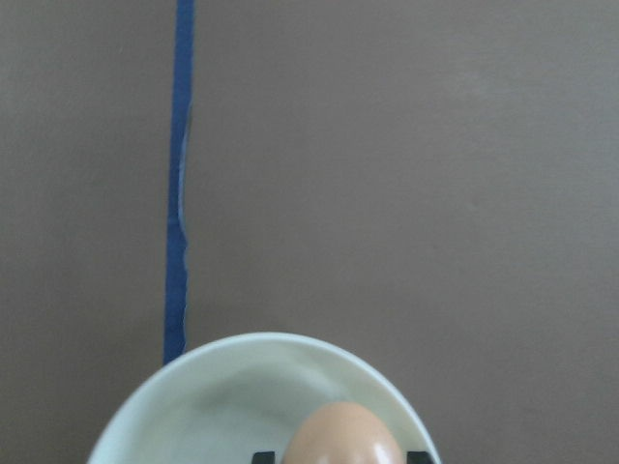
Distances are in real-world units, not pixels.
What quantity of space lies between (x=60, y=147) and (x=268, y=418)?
0.636ft

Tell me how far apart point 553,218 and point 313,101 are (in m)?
0.155

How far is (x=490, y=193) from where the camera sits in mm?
260

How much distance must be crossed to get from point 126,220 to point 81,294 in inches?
1.81

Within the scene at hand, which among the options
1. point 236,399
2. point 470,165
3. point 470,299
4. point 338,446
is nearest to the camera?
point 338,446

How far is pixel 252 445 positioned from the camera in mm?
212

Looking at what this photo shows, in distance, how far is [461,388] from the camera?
0.231 meters

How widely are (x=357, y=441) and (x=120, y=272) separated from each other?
0.506 feet

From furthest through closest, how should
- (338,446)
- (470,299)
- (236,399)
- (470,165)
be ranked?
(470,165) → (470,299) → (236,399) → (338,446)

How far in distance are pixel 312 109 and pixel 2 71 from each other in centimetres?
19.4

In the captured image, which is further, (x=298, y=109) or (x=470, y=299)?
(x=298, y=109)

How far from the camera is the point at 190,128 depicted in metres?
0.268

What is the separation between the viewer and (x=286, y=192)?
25.8 cm

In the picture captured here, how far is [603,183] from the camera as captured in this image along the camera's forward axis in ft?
0.866

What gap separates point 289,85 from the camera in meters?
0.276

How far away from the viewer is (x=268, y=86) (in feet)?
0.903

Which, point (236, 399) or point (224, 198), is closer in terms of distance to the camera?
point (236, 399)

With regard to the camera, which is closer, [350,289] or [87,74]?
[350,289]

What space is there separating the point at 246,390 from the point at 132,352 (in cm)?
6.8

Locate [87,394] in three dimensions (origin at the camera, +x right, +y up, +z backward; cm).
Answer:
(-11.4, -8.2, -23.0)

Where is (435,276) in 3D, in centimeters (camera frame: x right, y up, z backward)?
(6.9, -2.3, -24.6)

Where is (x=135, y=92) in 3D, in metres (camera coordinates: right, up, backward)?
(-0.106, 0.087, -0.273)

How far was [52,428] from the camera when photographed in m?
0.225
